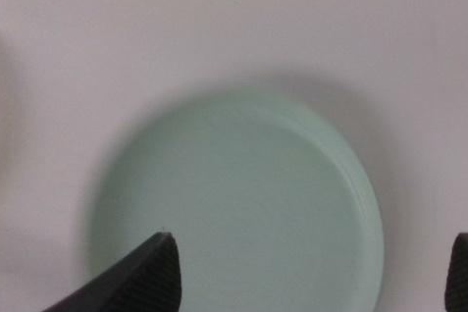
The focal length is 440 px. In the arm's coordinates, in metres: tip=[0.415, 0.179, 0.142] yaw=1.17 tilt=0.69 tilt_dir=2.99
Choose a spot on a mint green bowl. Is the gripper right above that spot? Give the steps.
Mint green bowl: at (239, 176)
Spot straight below the gripper: (348, 287)
Offset right in the picture ≈ -0.064 m
Offset up in the picture ≈ 0.065 m
Picture right, in the arm's axes = (cos(yaw), sin(yaw)) = (cos(1.17), sin(1.17)) = (0.390, 0.921)
Picture up, in the arm's axes = (-sin(yaw), cos(yaw)) = (-0.921, 0.390)
Move = offset right × picture right + offset up × picture up = -0.064 × (0.390, 0.921) + 0.065 × (-0.921, 0.390) = (-0.085, -0.034) m
Goal = tip + move = (0.415, 0.179) + (-0.085, -0.034) = (0.330, 0.145) m
Distance to move = √((-0.085)² + (-0.034)²) = 0.092 m
Lined up (within 0.02 m)? 0.092 ≥ 0.02, so no
